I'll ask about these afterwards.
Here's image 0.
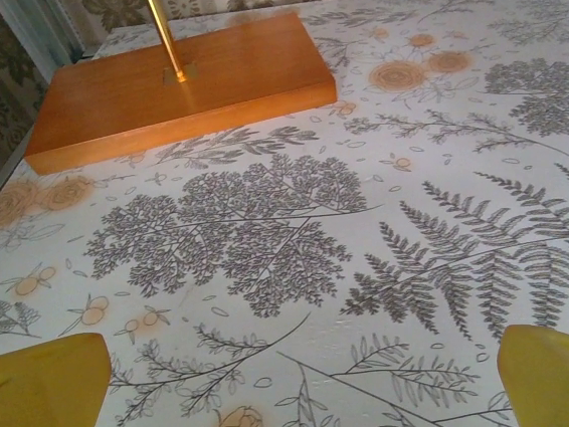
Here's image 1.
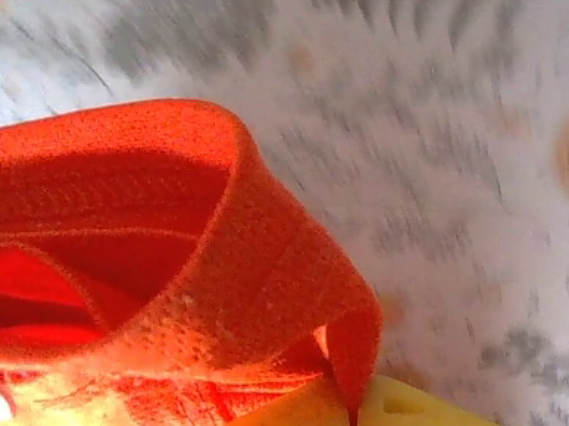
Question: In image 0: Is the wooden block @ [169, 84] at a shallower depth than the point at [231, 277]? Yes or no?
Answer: no

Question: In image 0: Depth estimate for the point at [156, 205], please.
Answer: 23.3 centimetres

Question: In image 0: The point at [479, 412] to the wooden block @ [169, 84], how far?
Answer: 27.4 centimetres

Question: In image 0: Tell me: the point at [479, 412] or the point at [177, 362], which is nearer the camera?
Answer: the point at [479, 412]

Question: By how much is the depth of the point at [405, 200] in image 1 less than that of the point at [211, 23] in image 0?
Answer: 12.5 centimetres

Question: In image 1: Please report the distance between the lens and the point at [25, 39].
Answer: 39.0 centimetres

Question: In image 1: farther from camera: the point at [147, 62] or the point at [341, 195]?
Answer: the point at [147, 62]

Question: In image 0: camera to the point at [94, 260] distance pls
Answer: 21.3 centimetres

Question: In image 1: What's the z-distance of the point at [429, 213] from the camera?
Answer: 26.0 centimetres

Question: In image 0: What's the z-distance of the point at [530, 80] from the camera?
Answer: 25.7 centimetres

